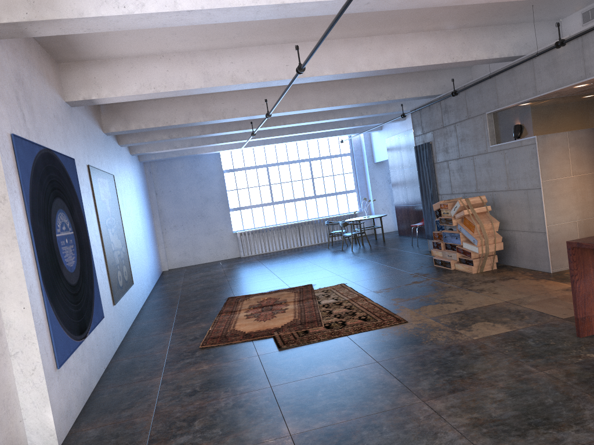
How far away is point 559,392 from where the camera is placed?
3950 mm

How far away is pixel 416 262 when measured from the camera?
1089cm

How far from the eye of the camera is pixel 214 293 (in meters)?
10.9

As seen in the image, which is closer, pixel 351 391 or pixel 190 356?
pixel 351 391

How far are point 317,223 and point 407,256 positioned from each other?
631 centimetres

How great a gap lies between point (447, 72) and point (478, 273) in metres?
4.67

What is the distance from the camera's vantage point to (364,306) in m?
7.60

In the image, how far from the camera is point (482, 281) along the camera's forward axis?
26.7 ft

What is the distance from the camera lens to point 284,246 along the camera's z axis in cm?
1763

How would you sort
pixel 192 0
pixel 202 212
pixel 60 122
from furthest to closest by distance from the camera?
pixel 202 212, pixel 60 122, pixel 192 0

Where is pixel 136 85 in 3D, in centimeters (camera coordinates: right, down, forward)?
(-247, -201, 695)

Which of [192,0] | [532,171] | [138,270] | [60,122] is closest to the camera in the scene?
[192,0]

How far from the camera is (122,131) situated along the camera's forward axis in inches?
381

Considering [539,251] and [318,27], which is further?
[539,251]

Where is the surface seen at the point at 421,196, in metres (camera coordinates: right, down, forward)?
(2.41, -0.87, 12.10)

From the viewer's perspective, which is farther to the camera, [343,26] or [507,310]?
[343,26]

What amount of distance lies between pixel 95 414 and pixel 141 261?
720cm

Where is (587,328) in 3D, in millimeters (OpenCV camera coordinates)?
(2647, 937, 5053)

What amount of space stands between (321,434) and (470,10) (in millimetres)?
6026

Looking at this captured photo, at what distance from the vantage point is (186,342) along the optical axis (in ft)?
23.6

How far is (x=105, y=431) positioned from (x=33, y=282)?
145 centimetres

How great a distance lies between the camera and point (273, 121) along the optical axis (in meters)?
12.0

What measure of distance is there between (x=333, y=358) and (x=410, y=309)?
196 centimetres
